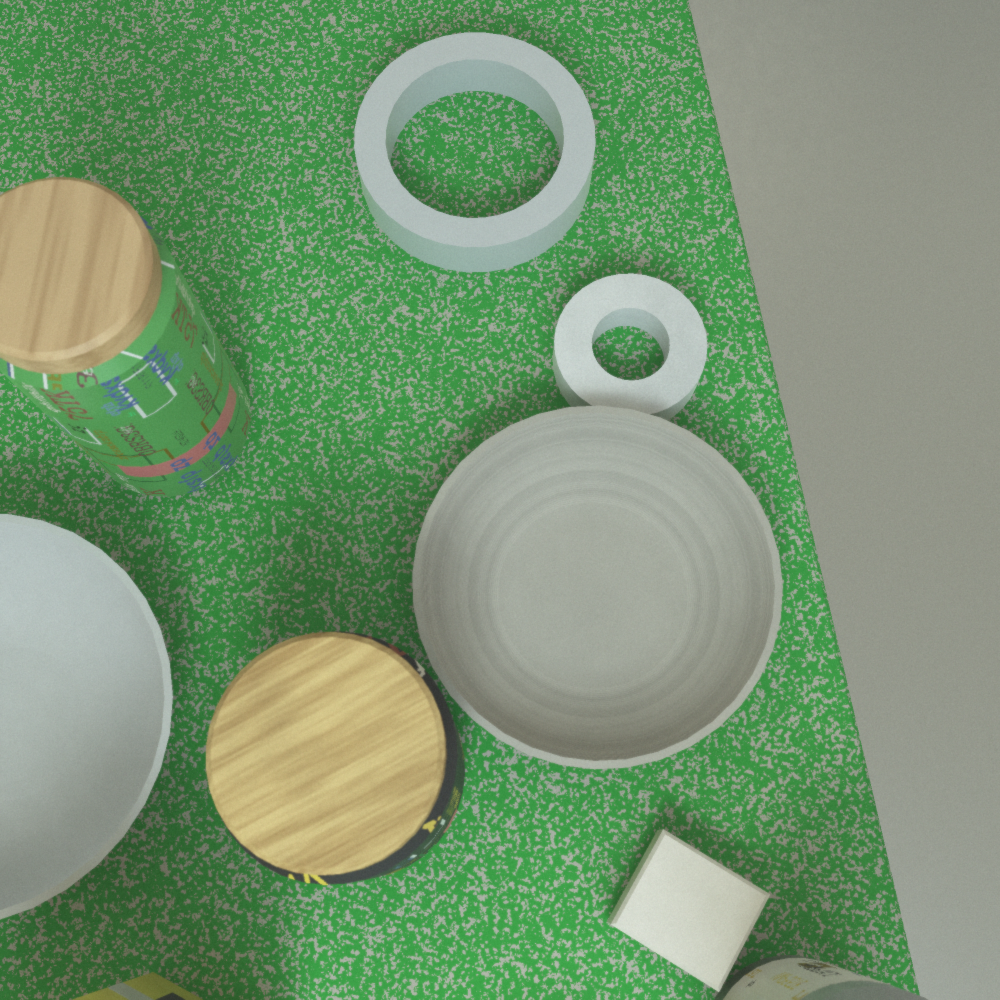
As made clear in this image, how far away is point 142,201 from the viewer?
565 millimetres

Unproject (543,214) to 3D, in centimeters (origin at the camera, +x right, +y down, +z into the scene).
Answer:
(1.8, -11.9, 53.6)

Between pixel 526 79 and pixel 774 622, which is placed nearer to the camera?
pixel 774 622

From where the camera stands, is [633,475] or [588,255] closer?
[633,475]

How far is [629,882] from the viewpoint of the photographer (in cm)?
48.4

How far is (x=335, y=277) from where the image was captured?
55.5 centimetres

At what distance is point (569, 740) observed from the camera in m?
0.48

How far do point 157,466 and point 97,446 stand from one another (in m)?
0.03

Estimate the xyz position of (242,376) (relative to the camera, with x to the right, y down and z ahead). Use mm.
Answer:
(-109, -52, 543)

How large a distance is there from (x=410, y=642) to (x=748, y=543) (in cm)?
13.9

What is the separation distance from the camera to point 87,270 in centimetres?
39.2

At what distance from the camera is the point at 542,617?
0.51 m

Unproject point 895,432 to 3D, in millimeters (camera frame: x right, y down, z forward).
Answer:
(379, -65, 1230)

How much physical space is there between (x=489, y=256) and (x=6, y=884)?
0.31 metres

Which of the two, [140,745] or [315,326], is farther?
[315,326]

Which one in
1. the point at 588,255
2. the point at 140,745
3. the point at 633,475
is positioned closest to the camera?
the point at 140,745

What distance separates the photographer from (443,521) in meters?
0.50

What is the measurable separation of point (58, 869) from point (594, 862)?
197mm

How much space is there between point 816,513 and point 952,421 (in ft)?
0.54

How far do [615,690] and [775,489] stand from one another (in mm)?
108

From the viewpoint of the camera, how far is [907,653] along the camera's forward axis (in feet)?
3.85

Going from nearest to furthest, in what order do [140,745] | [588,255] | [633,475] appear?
[140,745]
[633,475]
[588,255]

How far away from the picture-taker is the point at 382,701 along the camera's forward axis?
39.8cm
